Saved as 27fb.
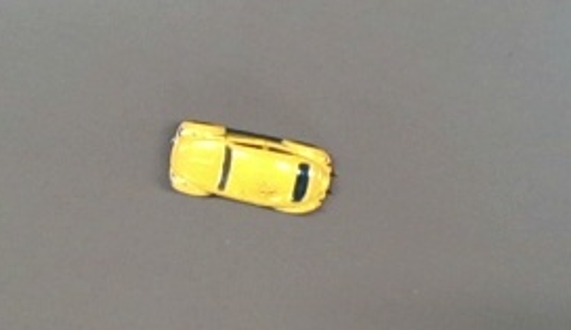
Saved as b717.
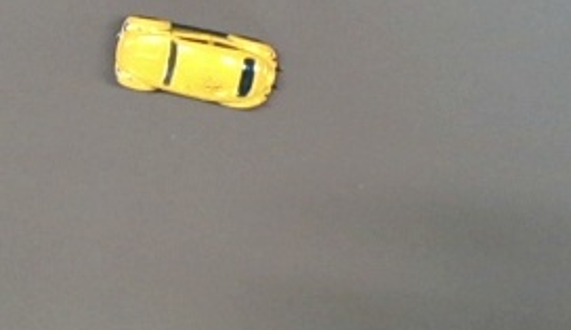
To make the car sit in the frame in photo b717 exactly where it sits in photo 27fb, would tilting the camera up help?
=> yes
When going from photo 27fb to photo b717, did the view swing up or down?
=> down
